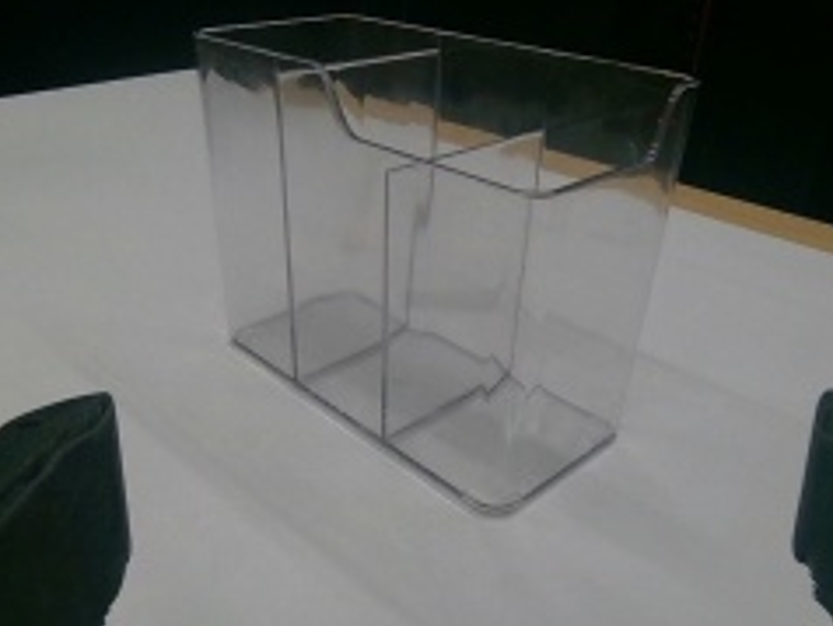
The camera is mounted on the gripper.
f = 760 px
1. Measure the width of the organizer at (x=481, y=281) from the image. Tell me briefly.
Something like 0.131 m.
2. At what distance from the camera does the organizer at (x=481, y=281) appear? Answer in a sentence.
It's roughly 0.166 m from the lens.
